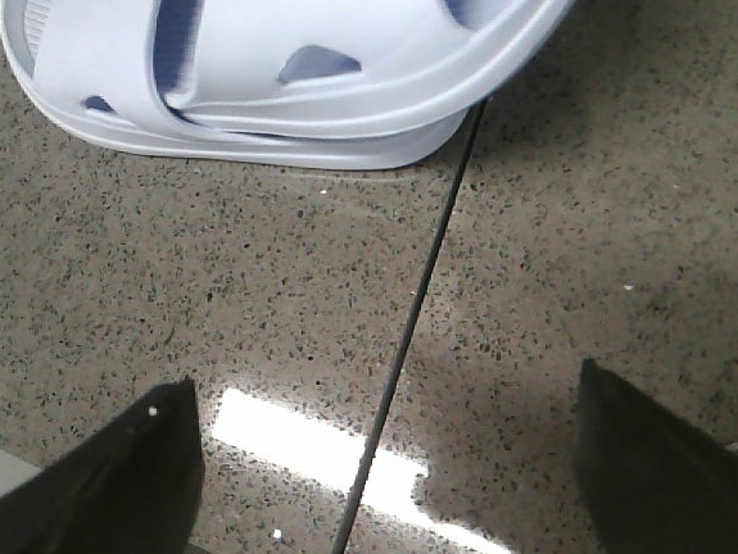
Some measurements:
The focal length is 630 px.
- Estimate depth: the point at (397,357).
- Its depth is about 0.257 metres.
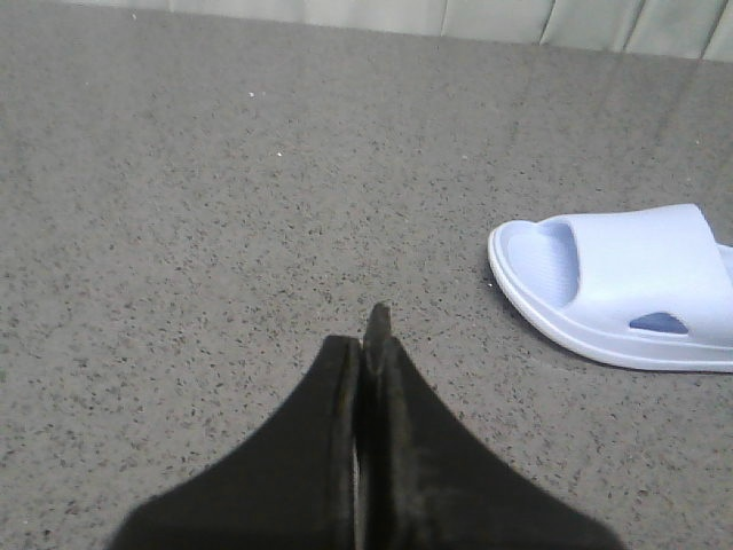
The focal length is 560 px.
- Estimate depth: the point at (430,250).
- Its depth is about 0.385 metres.
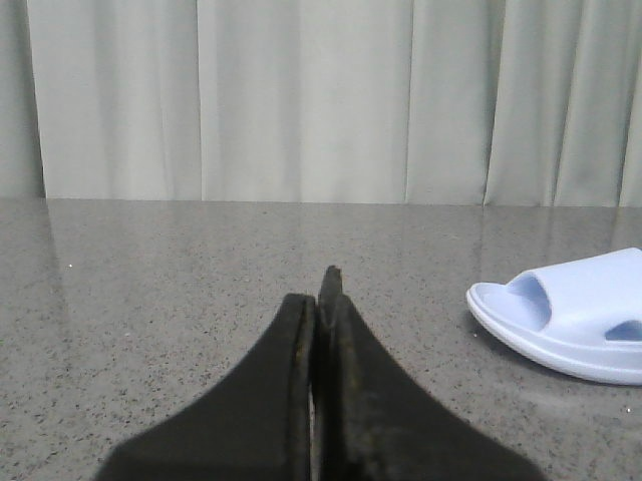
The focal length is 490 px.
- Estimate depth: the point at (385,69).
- Its depth is about 0.692 metres.
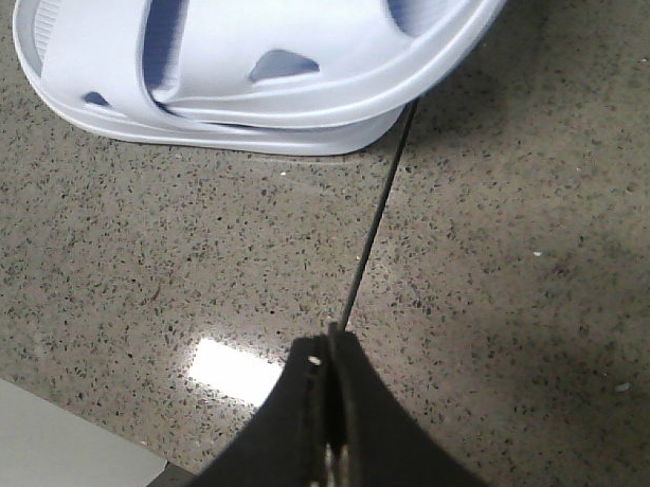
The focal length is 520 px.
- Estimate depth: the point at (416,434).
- Its depth is about 0.076 metres.
